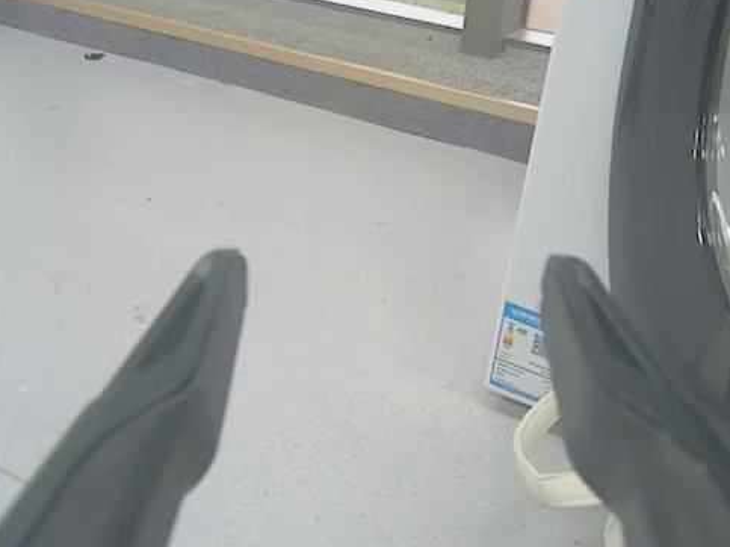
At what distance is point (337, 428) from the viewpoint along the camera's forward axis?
2.653 feet

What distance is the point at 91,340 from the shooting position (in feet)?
2.961

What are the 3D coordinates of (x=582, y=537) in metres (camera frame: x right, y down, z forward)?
(0.202, 0.243, 0.707)

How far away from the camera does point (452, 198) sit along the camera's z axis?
1267 mm

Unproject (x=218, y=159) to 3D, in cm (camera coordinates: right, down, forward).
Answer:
(-26.1, -20.4, 133.5)

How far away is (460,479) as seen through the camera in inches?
29.92

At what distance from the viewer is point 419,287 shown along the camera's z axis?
1.032 metres

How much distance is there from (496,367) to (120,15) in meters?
1.290

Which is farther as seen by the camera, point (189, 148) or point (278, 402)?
point (189, 148)

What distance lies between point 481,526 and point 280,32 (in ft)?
3.957

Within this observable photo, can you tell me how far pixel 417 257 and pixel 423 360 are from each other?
228mm

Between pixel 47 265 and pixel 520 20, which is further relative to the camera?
pixel 520 20

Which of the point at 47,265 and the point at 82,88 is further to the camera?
the point at 82,88

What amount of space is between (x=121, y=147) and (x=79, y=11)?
0.552 meters

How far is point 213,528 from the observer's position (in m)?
0.699

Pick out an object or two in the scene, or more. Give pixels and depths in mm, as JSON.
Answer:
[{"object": "raised wooden-edged strip", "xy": [236, 43], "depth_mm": 1596}]

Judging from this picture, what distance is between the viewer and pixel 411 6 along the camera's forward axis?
1660 millimetres

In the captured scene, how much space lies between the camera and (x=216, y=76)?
1701 millimetres
